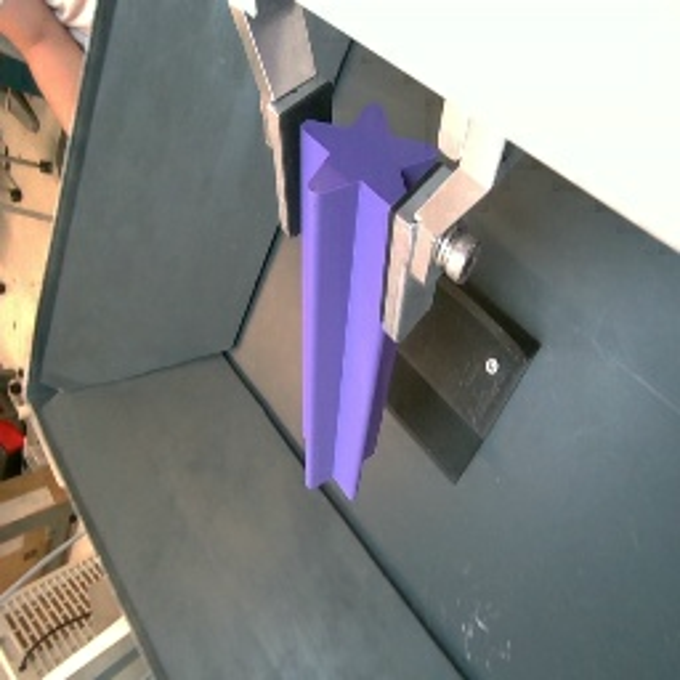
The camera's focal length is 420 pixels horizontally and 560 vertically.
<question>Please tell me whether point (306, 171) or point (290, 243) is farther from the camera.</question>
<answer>It's point (290, 243).</answer>
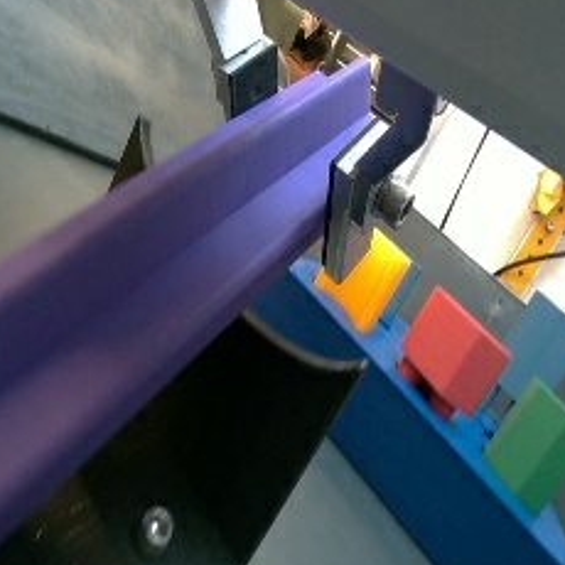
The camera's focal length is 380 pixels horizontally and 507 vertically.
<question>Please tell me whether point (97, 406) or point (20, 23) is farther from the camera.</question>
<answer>It's point (20, 23).</answer>
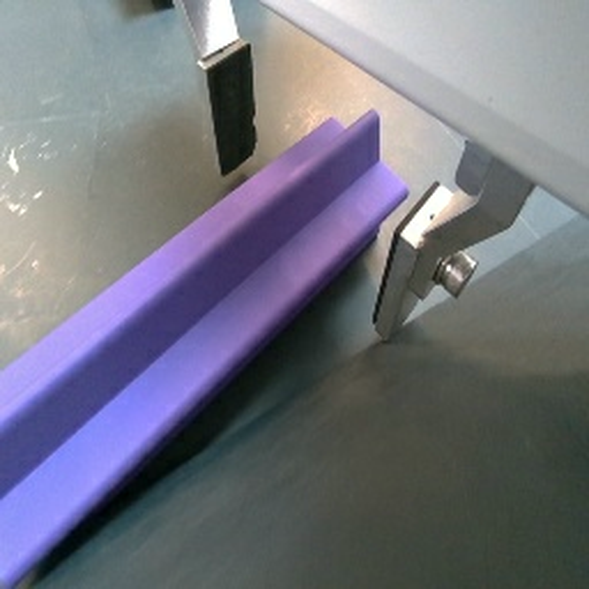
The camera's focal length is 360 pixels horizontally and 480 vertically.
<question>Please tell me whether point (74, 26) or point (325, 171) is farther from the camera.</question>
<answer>It's point (74, 26).</answer>
